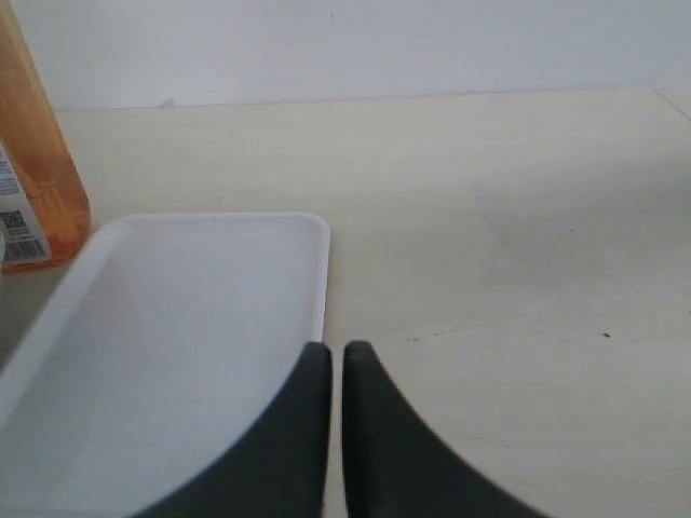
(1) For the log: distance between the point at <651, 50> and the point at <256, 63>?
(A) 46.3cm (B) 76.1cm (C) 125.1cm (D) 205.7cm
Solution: A
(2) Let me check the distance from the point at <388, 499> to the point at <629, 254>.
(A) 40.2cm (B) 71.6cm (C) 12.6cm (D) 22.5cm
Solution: A
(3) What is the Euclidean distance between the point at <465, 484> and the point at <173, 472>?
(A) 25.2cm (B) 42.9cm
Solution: A
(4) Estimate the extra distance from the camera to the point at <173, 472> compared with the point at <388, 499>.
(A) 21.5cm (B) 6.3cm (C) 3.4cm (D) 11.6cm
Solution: A
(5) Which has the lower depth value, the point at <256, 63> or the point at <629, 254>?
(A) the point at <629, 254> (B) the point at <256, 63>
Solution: A
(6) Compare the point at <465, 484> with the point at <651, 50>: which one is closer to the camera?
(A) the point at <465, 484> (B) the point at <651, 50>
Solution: A
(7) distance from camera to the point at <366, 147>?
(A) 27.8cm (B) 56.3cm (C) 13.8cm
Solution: B
